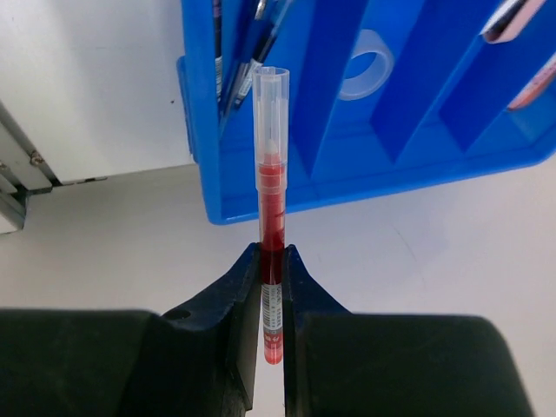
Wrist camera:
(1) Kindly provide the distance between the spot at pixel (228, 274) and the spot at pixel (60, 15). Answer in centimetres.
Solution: 18 cm.
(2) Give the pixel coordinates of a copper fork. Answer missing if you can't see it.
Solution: missing
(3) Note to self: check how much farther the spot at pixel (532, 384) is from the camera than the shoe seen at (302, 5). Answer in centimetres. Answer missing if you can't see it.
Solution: missing
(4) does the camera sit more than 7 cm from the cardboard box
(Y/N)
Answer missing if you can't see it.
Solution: missing
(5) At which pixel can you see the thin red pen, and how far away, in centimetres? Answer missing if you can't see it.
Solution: (271, 200), 12 cm
